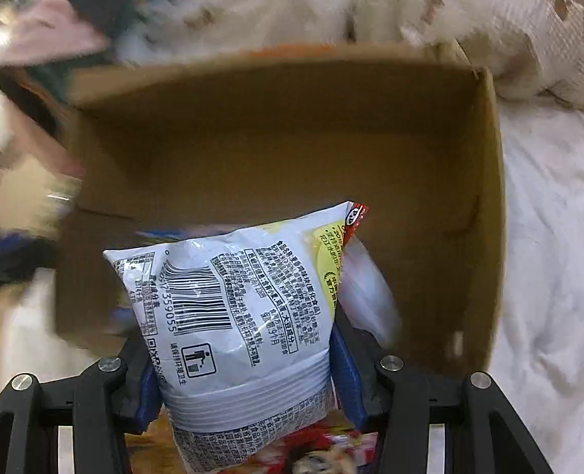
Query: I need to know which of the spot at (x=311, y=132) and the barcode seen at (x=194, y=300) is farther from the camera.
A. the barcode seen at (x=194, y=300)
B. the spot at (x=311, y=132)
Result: B.
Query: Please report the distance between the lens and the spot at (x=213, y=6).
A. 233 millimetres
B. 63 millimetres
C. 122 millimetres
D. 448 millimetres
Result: D.
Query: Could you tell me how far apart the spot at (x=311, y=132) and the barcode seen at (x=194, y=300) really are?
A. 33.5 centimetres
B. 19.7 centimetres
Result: B.
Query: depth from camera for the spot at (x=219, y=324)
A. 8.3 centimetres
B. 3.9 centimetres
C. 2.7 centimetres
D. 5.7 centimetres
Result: A.
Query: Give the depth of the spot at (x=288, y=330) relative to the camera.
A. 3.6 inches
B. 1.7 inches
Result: A.
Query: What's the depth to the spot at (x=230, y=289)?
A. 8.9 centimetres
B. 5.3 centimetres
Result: A.
